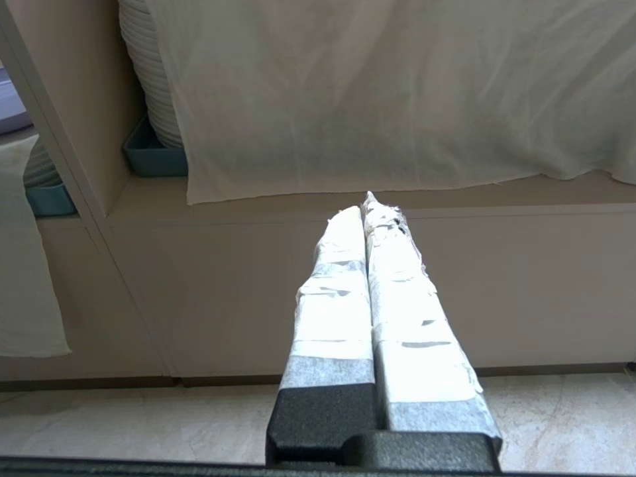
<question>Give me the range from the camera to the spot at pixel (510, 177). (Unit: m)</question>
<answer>0.528 meters</answer>
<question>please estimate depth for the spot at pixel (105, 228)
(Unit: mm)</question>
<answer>519 millimeters</answer>
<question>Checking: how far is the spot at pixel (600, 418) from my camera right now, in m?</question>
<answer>0.685 meters</answer>
